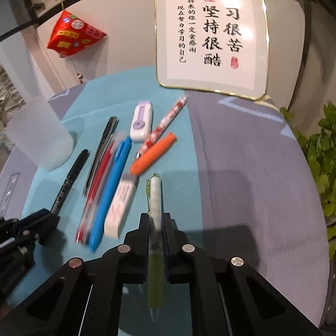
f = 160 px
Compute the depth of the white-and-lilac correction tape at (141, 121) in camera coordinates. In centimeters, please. 19.4 cm
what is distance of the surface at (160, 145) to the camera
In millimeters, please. 175 mm
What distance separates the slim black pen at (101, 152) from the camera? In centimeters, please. 18.8 cm
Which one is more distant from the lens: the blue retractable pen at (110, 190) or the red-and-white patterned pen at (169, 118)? The red-and-white patterned pen
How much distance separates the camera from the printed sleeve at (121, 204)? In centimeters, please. 14.1 cm
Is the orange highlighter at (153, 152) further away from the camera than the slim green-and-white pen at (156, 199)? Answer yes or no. Yes
